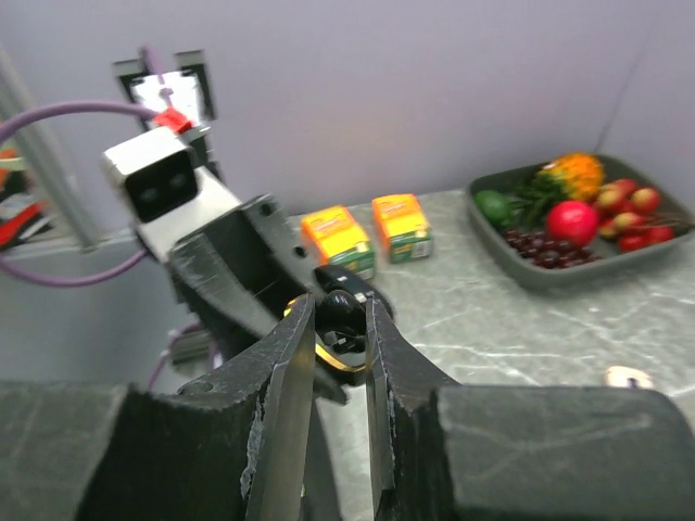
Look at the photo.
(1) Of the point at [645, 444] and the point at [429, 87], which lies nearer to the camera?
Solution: the point at [645, 444]
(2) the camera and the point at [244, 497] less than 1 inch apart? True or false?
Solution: false
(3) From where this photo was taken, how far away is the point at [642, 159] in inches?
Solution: 32.4 inches
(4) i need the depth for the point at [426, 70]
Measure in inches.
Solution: 27.6 inches
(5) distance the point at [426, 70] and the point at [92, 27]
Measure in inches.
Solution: 19.0 inches
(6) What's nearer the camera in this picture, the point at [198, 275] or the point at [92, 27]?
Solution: the point at [198, 275]
